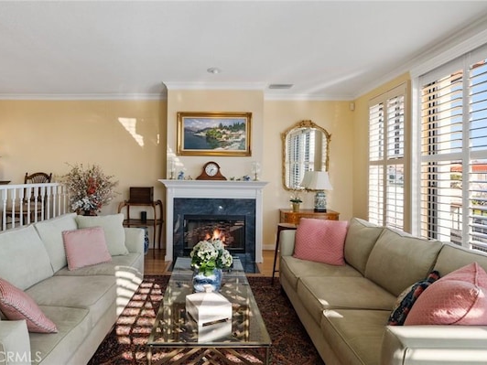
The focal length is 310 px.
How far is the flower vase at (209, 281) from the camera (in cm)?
228.5
